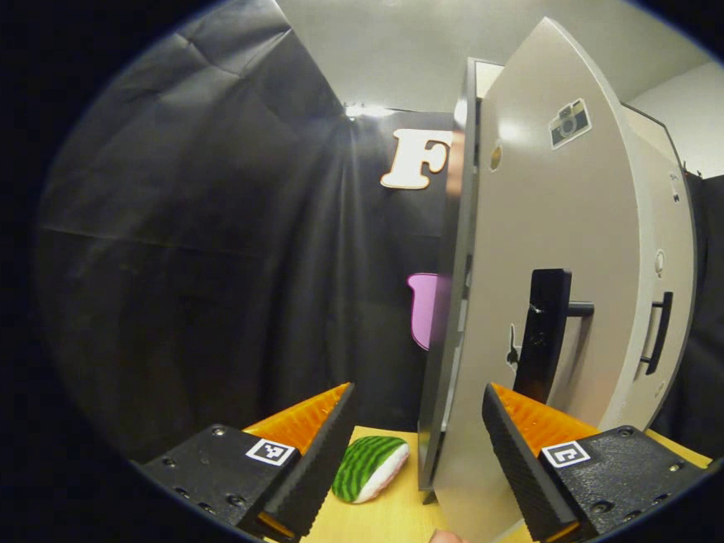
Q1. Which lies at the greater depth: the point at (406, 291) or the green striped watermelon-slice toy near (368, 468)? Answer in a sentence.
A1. Between the point at (406, 291) and the green striped watermelon-slice toy near (368, 468), the greater distance from the camera belongs to the point at (406, 291).

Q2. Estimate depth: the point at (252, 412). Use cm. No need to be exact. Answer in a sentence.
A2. The point at (252, 412) has a depth from the camera of 53 centimetres.

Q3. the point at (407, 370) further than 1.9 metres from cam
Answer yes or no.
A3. no

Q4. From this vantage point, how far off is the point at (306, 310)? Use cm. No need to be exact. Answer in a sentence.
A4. Measured from the camera, the point at (306, 310) is 82 centimetres away.

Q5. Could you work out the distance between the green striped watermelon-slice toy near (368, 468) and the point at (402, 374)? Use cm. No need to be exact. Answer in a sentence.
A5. The distance separating the green striped watermelon-slice toy near (368, 468) and the point at (402, 374) is roughly 48 centimetres.

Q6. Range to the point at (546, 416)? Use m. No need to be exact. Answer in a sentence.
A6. The range from the camera to the point at (546, 416) is 0.07 metres.

